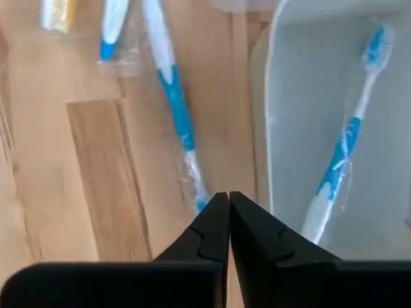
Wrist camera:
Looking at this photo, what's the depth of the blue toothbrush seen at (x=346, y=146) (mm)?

Estimated at 193 millimetres.

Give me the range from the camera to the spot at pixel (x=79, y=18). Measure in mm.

About 180 millimetres.

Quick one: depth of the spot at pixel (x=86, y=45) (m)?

Somewhere near 0.184 metres.

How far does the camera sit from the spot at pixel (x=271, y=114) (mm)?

Close to 203 millimetres.

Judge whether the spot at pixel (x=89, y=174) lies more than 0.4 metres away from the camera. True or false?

False

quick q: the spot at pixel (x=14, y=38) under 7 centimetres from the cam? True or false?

False

